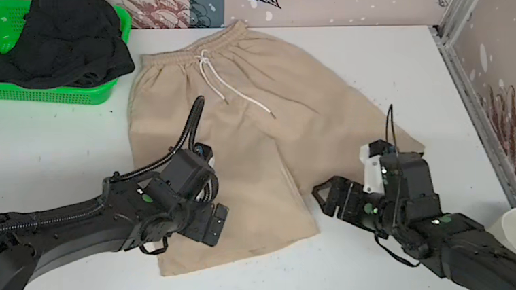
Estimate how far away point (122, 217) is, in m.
0.592
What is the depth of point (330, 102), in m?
1.089
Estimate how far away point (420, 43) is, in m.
1.206
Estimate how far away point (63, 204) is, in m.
0.562
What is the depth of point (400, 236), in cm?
66.8
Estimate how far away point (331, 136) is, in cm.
101.0
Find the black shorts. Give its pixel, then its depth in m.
(71, 37), 1.142 m
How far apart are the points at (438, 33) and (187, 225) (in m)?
0.866
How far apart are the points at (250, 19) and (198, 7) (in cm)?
13.6
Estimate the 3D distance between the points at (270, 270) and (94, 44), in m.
0.587
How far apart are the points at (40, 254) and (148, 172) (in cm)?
24.5
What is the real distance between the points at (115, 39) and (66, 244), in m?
0.634
